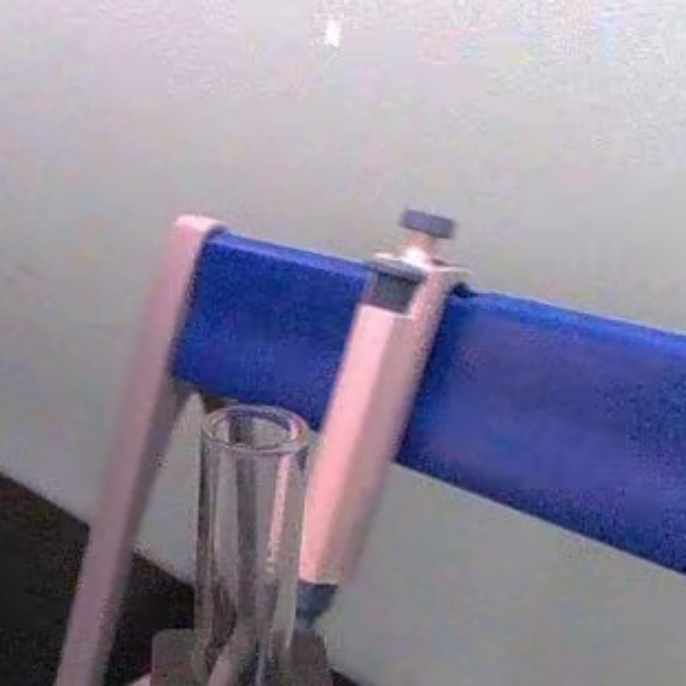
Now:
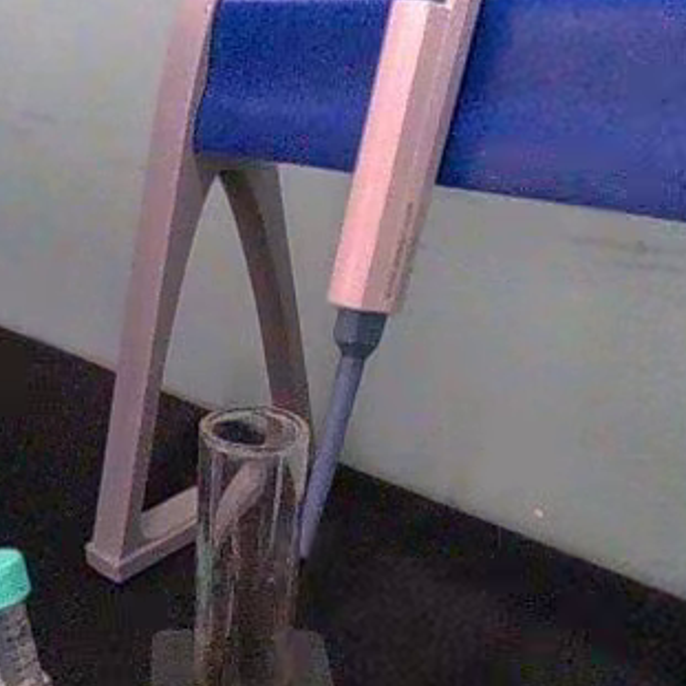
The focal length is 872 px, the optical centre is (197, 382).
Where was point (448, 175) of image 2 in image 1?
[407, 456]
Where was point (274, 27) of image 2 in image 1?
[254, 280]
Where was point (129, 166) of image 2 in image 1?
[112, 333]
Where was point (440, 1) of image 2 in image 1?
[403, 312]
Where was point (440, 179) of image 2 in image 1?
[399, 459]
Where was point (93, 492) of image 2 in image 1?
[51, 670]
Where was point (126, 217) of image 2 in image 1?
[107, 379]
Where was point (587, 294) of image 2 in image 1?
[540, 532]
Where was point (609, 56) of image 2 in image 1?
[557, 381]
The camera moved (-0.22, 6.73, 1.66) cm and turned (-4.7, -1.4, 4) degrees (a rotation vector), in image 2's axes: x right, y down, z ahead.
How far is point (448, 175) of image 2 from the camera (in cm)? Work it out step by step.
Match in image 1: (407, 456)
Lens distortion: small
Corrected for the turn = (407, 456) rotated by (4.7, 1.4, -4) degrees = (431, 369)
Disparity in y = 369 - 175 = 194 px
Pixels from centre = 369 - 382 = -13 px
Depth = (focal length * move down - pixels from centre * move ahead) / disparity = (872 * 6.73 - (-13) * 1.66) / 194 = (5868.56 - (-21.58)) / 194 = 5890.14 / 194 = 30.4 cm
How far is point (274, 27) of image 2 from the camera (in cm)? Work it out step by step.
Match in image 1: (254, 280)
Lens distortion: small
Corrected for the turn = (254, 280) rotated by (4.7, 1.4, -4) degrees = (266, 202)
Disparity in y = 202 - 27 = 175 px
Pixels from centre = 202 - 382 = -180 px
Depth = (focal length * move down - pixels from centre * move ahead) / disparity = (872 * 6.73 - (-180) * 1.66) / 175 = (5868.56 - (-298.8)) / 175 = 6167.36 / 175 = 35.2 cm
